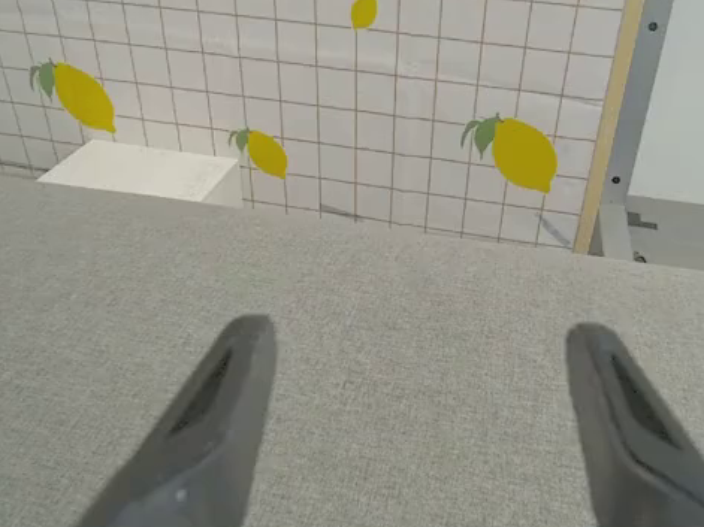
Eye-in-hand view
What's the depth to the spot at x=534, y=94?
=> ~0.854 m
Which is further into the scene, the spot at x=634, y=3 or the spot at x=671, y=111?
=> the spot at x=671, y=111
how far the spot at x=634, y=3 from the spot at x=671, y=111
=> ~0.278 m
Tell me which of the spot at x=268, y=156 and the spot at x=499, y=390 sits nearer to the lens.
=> the spot at x=499, y=390
